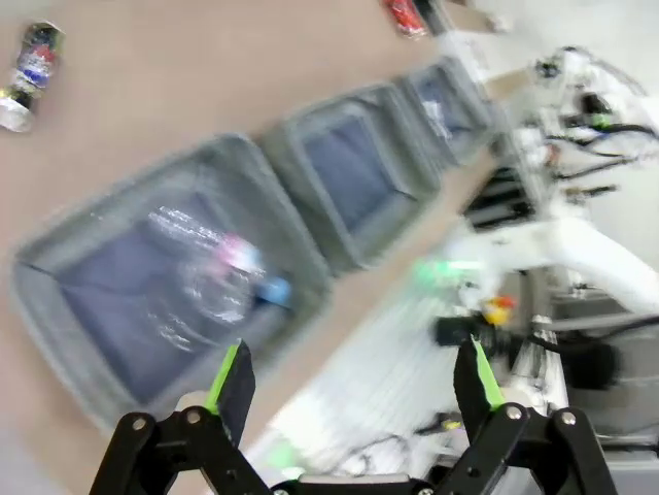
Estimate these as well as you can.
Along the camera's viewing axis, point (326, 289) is 0.42 meters out.
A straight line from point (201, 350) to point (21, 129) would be 0.32 meters long.
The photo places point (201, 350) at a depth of 0.39 meters.
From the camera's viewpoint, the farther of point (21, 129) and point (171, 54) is point (171, 54).
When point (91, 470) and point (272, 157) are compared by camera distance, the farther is point (272, 157).
